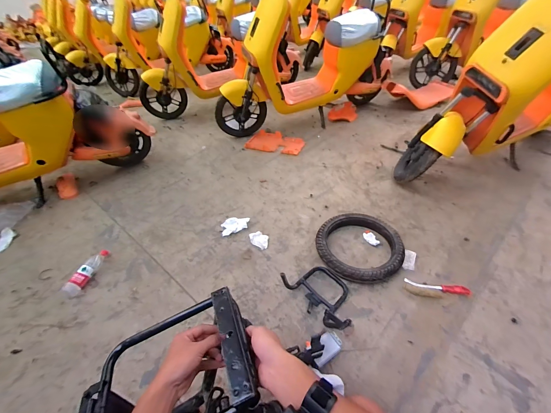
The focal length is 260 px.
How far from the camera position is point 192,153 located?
169.6 cm

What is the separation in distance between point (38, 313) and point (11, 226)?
0.407 metres

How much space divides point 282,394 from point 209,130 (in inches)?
76.47

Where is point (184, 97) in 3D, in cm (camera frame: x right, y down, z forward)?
(-71.1, -84.6, 200.9)

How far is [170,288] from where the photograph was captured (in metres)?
1.010

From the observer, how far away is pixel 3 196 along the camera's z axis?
1.189 metres

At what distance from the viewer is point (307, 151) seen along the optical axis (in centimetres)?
173.1

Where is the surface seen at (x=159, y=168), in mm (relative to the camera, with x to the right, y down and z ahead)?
(-697, -227, 1556)

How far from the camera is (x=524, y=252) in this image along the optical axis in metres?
1.079

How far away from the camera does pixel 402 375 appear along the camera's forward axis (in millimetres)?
796

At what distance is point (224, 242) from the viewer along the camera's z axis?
118.6 centimetres

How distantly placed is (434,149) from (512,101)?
311 millimetres

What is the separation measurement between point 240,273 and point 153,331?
0.595 meters

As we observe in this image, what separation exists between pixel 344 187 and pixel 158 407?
1.280 m

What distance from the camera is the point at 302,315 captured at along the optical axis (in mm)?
942

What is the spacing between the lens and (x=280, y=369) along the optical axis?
0.389 metres

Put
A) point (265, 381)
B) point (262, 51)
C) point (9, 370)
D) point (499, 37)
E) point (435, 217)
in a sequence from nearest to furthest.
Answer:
point (265, 381) < point (9, 370) < point (499, 37) < point (435, 217) < point (262, 51)

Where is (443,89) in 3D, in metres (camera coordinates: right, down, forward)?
(1.370, -0.953, 2.106)

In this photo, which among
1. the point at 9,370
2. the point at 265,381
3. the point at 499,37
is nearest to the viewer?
the point at 265,381

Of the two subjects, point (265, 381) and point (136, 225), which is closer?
point (265, 381)

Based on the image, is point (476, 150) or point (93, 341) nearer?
point (93, 341)

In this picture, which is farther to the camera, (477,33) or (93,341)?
(477,33)

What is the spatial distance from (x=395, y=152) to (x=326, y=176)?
1.727 ft
